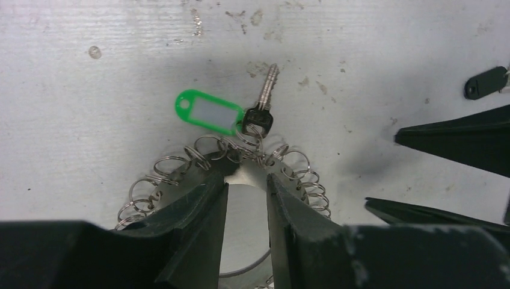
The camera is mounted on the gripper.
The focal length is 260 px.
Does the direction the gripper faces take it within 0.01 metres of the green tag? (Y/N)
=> N
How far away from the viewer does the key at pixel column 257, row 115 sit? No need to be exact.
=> It's about 0.18 metres away.
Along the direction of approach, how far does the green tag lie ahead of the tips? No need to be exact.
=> That'd be 0.05 metres.
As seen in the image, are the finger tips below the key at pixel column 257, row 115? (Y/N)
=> Y.
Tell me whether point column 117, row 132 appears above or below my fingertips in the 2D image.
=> Point column 117, row 132 appears above the fingertips in the 2D image.
